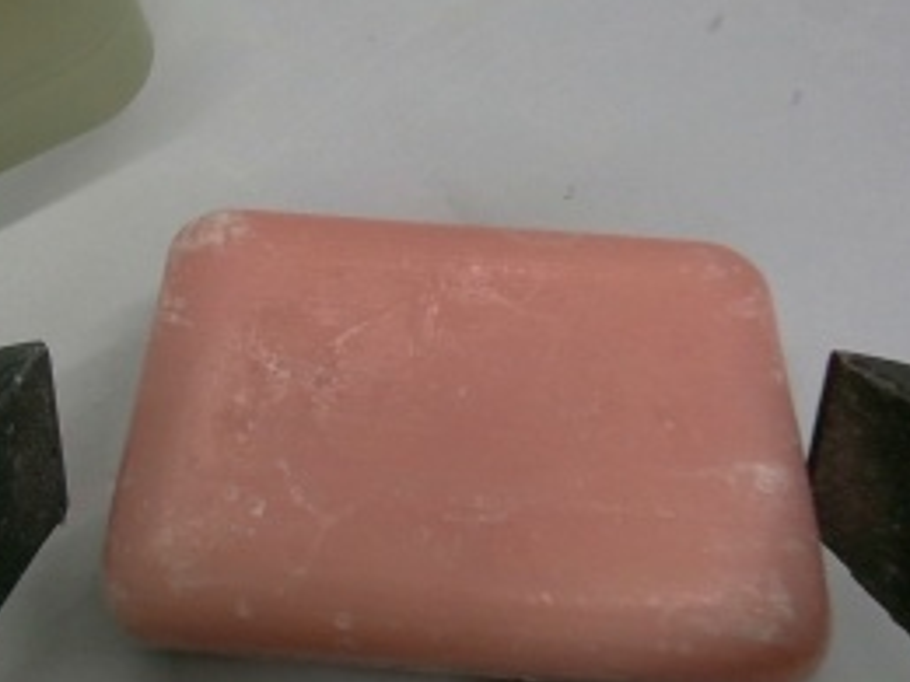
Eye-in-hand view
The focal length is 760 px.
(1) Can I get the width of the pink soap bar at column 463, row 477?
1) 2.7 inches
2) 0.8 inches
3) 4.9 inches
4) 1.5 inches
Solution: 1)
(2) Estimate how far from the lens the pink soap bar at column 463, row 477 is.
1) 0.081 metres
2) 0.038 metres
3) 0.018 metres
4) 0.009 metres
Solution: 1)
